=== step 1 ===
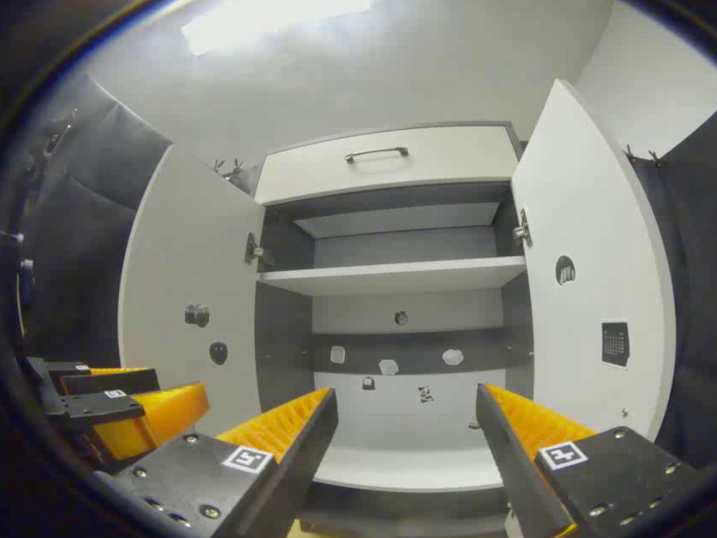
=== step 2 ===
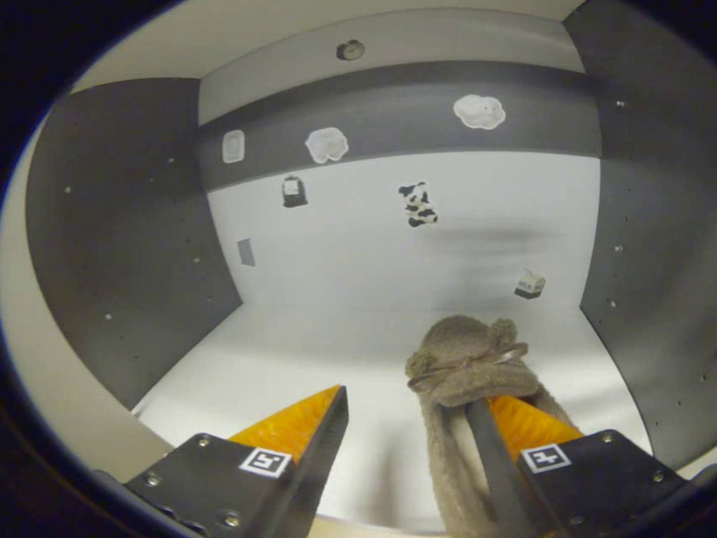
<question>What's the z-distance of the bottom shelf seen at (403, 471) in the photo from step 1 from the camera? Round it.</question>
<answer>Maybe 41 cm.</answer>
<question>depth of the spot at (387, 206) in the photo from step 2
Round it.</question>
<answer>About 29 cm.</answer>
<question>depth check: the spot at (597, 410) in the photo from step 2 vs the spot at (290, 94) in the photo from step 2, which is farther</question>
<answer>The spot at (290, 94) in the photo from step 2, by depth.</answer>
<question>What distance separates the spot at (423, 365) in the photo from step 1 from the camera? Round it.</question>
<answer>Estimated at 63 cm.</answer>
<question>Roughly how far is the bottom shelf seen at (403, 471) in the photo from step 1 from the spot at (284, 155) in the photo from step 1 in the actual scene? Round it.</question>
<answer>Estimated: 81 cm.</answer>
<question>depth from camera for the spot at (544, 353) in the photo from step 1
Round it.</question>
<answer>Maybe 29 cm.</answer>
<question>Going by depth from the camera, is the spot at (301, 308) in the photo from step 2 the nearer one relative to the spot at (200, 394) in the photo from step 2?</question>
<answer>no</answer>
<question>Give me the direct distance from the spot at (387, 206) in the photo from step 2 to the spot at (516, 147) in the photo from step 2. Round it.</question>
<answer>Roughly 15 cm in a straight line.</answer>
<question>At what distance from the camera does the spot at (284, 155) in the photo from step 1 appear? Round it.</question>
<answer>I'd estimate 55 cm.</answer>
